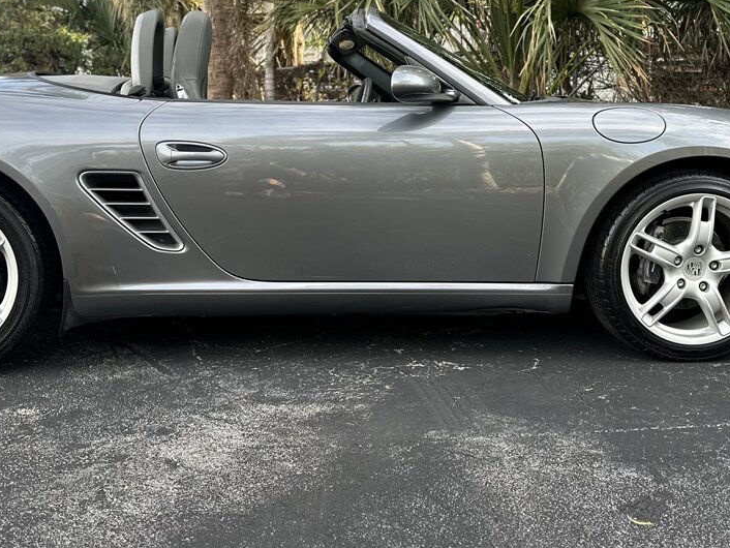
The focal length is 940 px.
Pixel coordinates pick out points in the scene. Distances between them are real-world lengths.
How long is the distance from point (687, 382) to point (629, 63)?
136 inches

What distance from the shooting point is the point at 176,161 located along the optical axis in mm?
2995

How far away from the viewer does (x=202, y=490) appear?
2.24 m

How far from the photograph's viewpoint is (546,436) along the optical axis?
2.62 m

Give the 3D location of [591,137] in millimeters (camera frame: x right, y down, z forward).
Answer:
(751, -458, 3162)

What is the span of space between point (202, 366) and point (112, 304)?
385 mm

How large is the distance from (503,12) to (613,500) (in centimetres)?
483

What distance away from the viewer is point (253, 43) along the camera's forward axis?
8.85m

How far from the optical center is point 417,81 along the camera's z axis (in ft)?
9.90

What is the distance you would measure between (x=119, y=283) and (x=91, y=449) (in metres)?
0.70

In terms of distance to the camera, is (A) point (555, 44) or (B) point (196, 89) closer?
(B) point (196, 89)

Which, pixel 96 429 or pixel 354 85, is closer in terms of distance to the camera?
pixel 96 429

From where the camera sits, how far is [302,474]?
234 cm

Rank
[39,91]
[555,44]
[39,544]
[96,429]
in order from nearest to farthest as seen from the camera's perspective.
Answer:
[39,544], [96,429], [39,91], [555,44]

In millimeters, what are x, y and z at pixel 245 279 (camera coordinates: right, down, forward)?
(-395, 18, 3089)

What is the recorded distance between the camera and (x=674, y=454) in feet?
8.23

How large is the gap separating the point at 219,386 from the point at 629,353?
1.46 m

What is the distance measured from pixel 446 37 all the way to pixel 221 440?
15.2 feet

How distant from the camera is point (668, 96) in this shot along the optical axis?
7229 millimetres

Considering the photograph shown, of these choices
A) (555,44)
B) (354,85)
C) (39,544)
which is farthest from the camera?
(555,44)

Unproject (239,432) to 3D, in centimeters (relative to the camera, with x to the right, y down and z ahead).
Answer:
(-35, 44, 262)

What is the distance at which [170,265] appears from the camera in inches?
120

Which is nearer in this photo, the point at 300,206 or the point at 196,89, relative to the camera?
the point at 300,206
